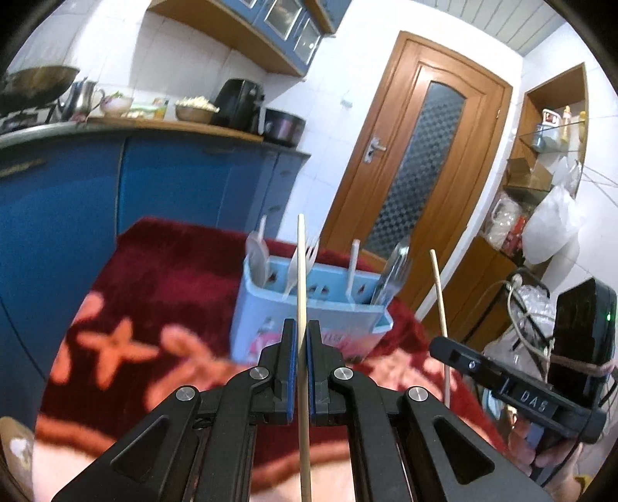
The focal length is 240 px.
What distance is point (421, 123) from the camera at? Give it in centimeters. 116.7 cm
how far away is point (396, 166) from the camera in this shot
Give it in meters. 1.321 m
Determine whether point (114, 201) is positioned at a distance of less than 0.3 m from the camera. No
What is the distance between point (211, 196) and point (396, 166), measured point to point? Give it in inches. 43.8 in
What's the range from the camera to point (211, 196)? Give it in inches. 31.8 in
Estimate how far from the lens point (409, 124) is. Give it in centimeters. 119.2 cm
